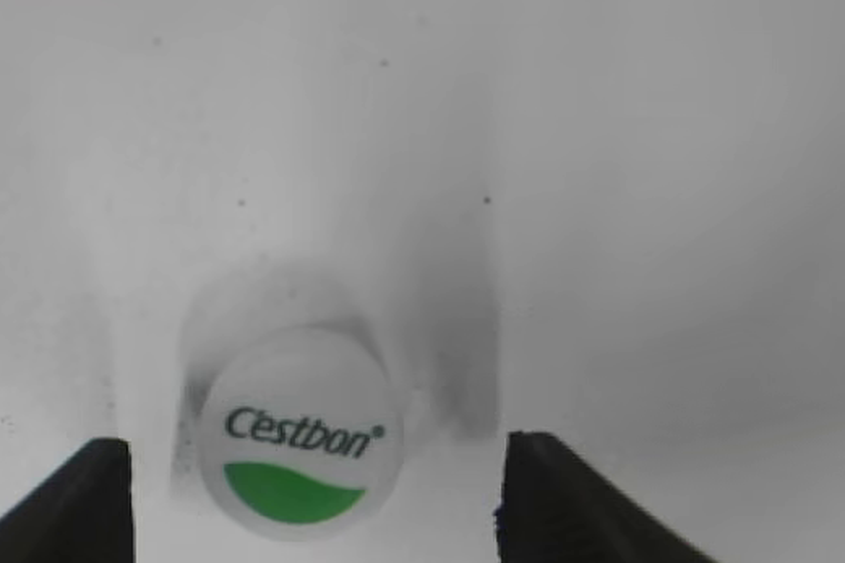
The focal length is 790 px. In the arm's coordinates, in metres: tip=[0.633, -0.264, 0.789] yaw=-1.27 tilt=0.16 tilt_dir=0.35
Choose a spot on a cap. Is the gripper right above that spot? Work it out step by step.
Cap: pixel (297, 434)
Going straight down, the gripper lands at: (322, 497)
Offset right in the picture: about -0.004 m
Offset up in the picture: about 0.014 m
Picture right, in the arm's axes = (cos(yaw), sin(yaw)) = (cos(-1.27), sin(-1.27)) = (0.296, -0.955)
Picture up, in the arm's axes = (-sin(yaw), cos(yaw)) = (0.955, 0.296)
Move = offset right * picture right + offset up * picture up = -0.004 * (0.296, -0.955) + 0.014 * (0.955, 0.296) = (0.012, 0.008) m
New position = tip + move = (0.633, -0.264) + (0.012, 0.008) = (0.645, -0.256) m
Distance to move = sqrt(0.012^2 + 0.008^2) = 0.014 m
Lined up (within 0.02 m)? 0.014 < 0.02, so yes
